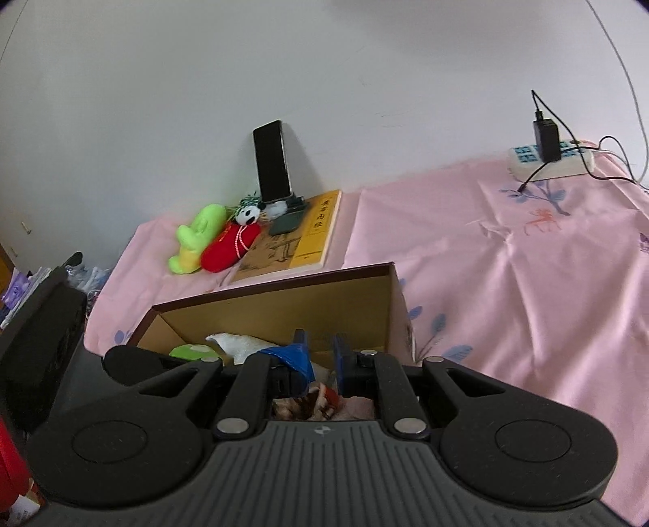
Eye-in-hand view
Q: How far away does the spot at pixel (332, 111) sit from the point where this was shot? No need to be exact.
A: I'd say 0.54 metres.
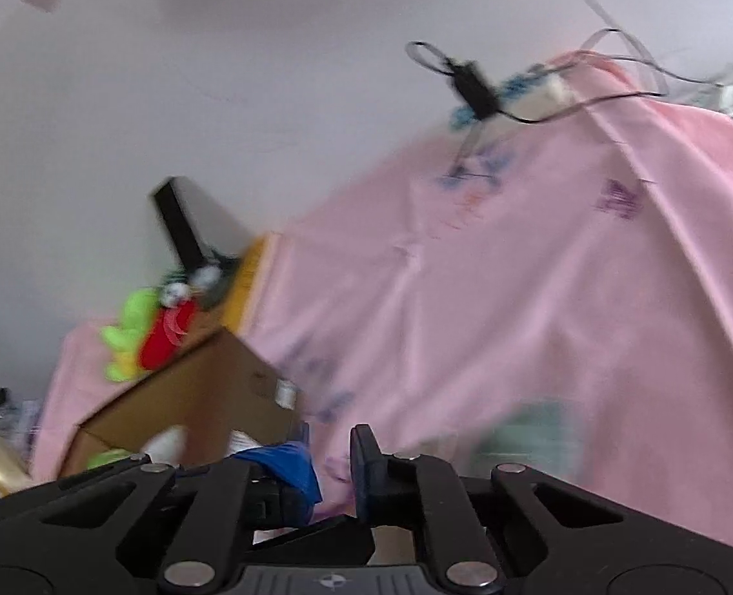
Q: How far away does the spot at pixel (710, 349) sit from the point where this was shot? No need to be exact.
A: I'd say 0.23 metres.
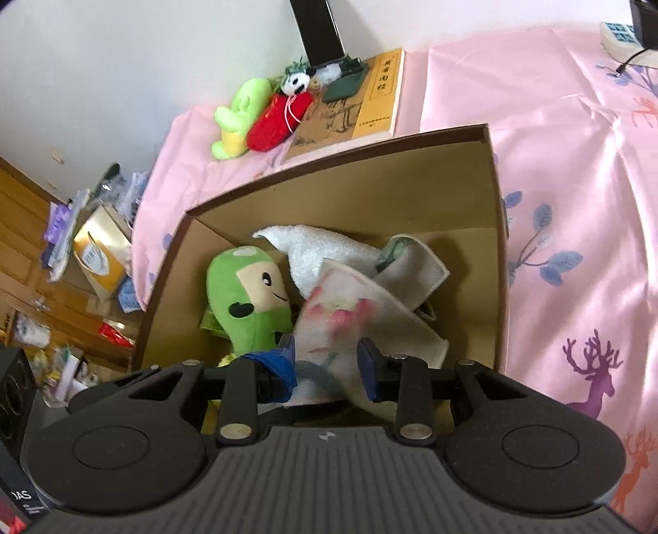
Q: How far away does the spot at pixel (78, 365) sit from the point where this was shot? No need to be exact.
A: I'd say 1.39 metres.
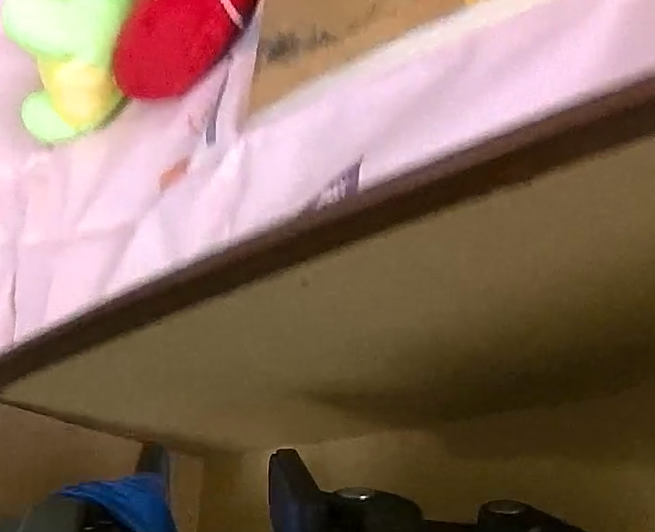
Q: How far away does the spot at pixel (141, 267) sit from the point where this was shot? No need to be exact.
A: I'd say 0.35 metres.
